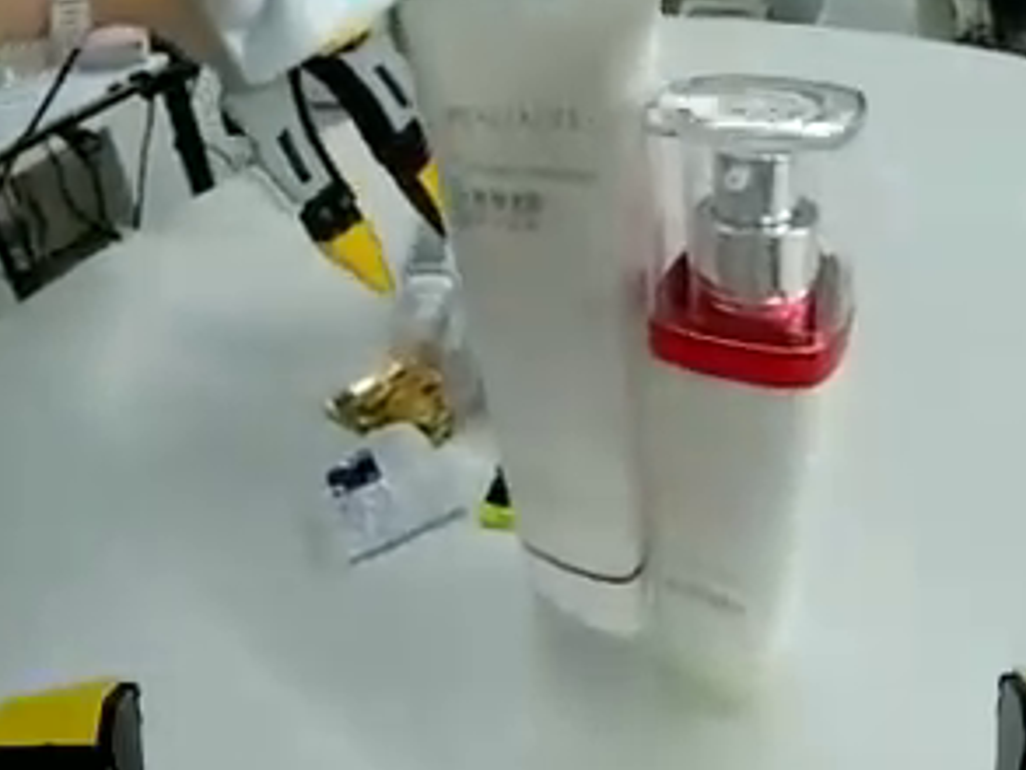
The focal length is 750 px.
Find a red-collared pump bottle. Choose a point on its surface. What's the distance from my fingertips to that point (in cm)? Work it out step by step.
Where the fingertips would meet: at (628, 666), depth ≈ 12.8 cm
Red-collared pump bottle: at (754, 306), depth ≈ 13.3 cm
Forward = object depth − fingertip depth = 13.3 − 12.8 = 0.5 cm
Right of the fingertips ≈ 2.3 cm
Down from the fingertips ≈ -6.6 cm
Straight-line distance = √(forward² + right² + down²) = √(0.5² + 2.3² + (-6.6)²) = 7.0 cm
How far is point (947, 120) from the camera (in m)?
0.597
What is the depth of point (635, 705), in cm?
20.4
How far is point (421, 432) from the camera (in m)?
0.315
